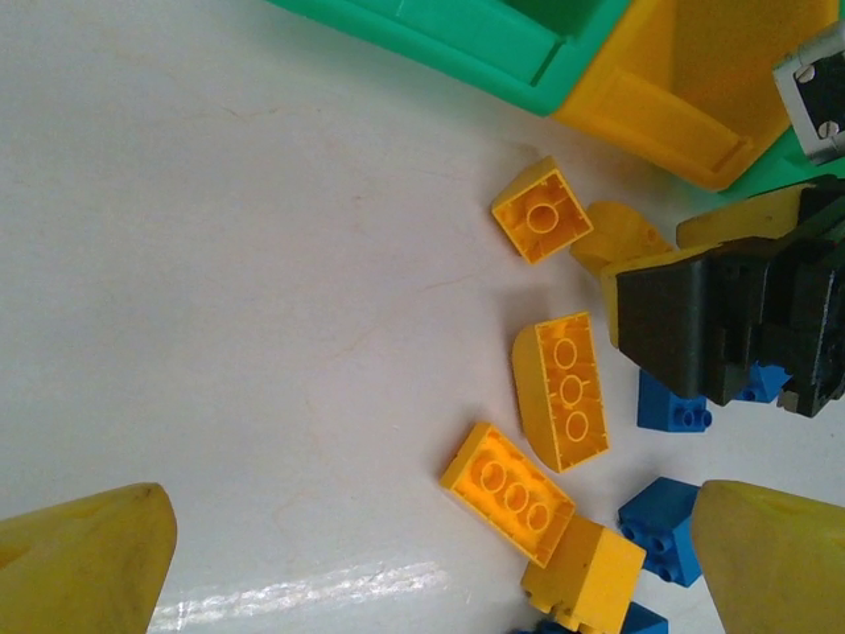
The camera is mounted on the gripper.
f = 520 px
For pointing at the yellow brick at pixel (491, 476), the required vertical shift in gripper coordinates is down.
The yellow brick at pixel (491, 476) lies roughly 13.2cm from the fingertips.
